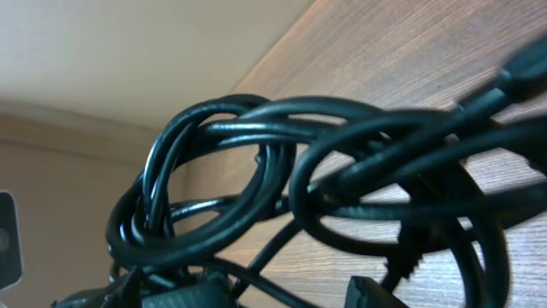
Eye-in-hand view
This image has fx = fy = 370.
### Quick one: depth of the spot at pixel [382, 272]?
The spot at pixel [382, 272] sits about 33.1 centimeters away.

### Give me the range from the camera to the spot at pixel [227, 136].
Approximately 13.1 centimeters.

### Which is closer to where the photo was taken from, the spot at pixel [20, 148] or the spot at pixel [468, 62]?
The spot at pixel [468, 62] is nearer the lens.

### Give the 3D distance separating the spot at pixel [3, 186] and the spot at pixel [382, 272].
~88.4 centimeters

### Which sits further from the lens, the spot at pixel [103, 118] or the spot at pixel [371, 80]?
I think the spot at pixel [103, 118].

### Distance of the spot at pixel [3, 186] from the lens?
About 81.6 centimeters.

